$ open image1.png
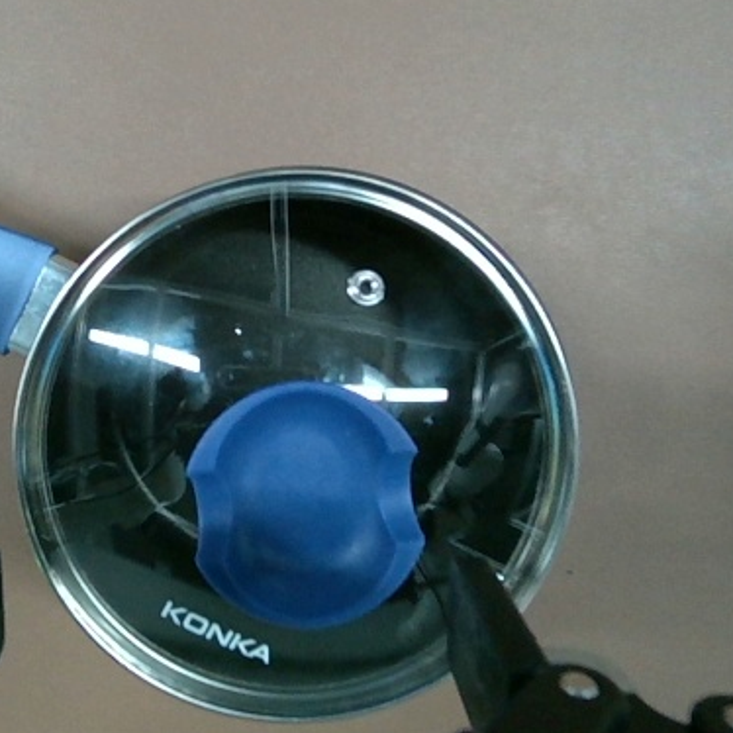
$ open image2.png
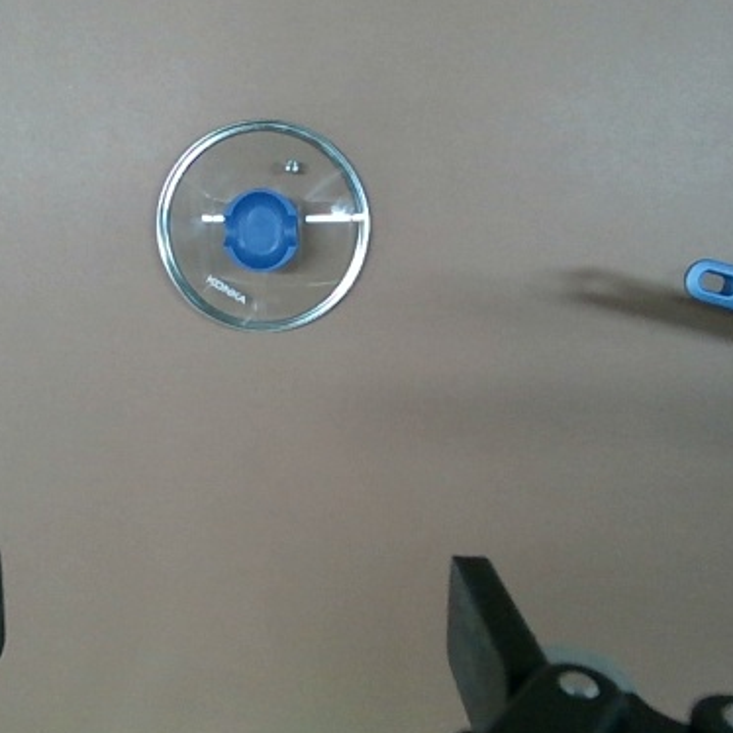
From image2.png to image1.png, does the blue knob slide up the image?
no
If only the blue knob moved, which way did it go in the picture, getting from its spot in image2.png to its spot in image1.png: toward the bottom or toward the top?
toward the bottom
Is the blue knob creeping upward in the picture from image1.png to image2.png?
yes
